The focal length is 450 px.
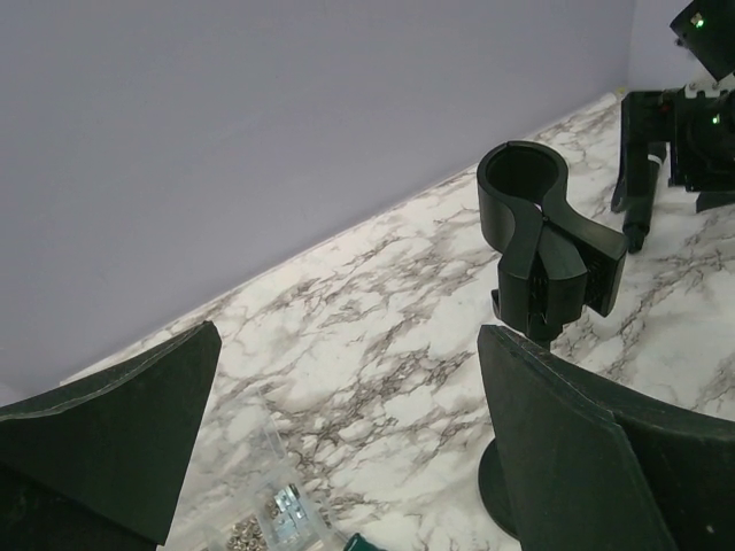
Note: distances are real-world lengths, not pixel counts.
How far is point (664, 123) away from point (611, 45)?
0.496 m

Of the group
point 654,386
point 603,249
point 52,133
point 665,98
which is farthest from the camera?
point 52,133

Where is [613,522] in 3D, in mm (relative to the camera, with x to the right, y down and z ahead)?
(38, 38, 69)

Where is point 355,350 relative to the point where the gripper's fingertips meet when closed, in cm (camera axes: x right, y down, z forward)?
(-1.3, 7.3, 44.3)

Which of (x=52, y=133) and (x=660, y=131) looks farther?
(x=52, y=133)

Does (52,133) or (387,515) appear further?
(52,133)

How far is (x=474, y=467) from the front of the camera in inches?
17.70

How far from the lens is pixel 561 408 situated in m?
0.085

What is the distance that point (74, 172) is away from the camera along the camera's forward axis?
0.556m

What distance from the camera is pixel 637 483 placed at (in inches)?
2.40

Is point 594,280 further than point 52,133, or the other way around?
point 52,133

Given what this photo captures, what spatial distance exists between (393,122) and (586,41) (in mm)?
383

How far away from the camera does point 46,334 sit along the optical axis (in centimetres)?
66.0

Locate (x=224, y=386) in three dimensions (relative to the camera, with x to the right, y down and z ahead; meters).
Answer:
(-0.198, 0.143, 0.609)

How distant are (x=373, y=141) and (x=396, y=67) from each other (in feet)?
0.370

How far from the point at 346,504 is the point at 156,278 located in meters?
0.444

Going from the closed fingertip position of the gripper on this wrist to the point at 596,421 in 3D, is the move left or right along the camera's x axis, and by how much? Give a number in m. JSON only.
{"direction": "right", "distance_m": 0.043}

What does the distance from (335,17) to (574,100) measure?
0.498m

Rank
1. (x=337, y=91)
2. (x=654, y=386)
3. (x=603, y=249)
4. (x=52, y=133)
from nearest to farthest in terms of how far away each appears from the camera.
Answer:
(x=603, y=249) → (x=654, y=386) → (x=52, y=133) → (x=337, y=91)

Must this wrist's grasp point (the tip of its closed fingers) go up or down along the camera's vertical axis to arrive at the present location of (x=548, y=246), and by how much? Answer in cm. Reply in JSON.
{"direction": "up", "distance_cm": 3.4}

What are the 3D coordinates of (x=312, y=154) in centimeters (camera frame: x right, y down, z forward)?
(-8.7, -19.1, 67.8)

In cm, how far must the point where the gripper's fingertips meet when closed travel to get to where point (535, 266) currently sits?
9.2

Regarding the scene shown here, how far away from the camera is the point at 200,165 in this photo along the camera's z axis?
61.8 cm

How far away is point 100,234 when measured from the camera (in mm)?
614

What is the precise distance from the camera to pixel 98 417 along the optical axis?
0.281 ft

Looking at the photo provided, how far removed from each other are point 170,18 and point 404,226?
1.389 feet

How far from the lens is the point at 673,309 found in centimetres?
51.1
